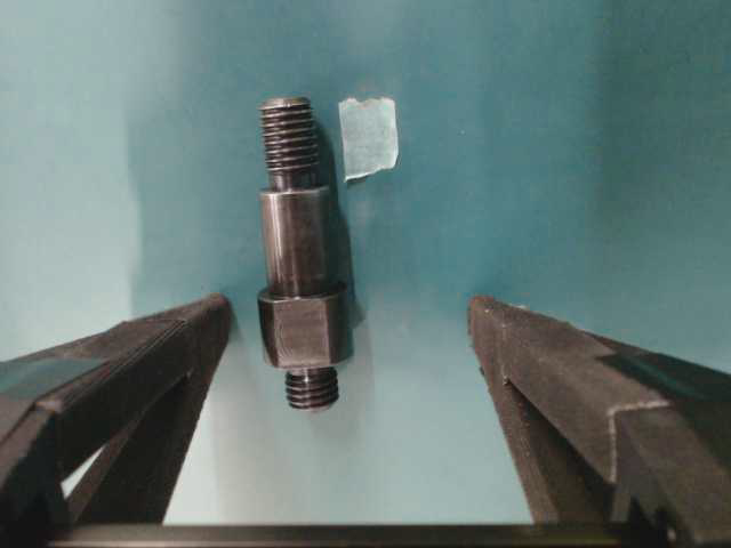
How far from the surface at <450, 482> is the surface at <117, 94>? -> I'd say 10.5 centimetres.
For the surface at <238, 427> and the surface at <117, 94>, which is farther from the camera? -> The surface at <238, 427>, by depth.
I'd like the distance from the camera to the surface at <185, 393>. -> About 13.1 centimetres.
